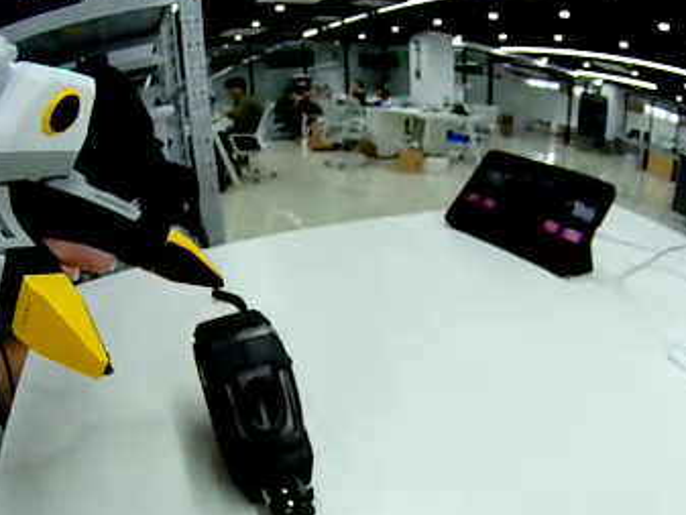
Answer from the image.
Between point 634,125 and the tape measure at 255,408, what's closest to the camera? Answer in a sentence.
In this photo, of point 634,125 and the tape measure at 255,408, the one closer to the camera is the tape measure at 255,408.
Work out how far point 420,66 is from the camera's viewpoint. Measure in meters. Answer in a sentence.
The range from the camera to point 420,66 is 5.378 m.
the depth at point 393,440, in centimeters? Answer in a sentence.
The depth of point 393,440 is 24.4 cm.
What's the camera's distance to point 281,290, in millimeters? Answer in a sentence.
Relative to the camera, point 281,290 sits at a depth of 451 mm.
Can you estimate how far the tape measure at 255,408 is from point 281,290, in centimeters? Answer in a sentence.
The distance from point 281,290 to the tape measure at 255,408 is 25.4 cm.
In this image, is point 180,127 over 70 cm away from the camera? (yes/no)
yes
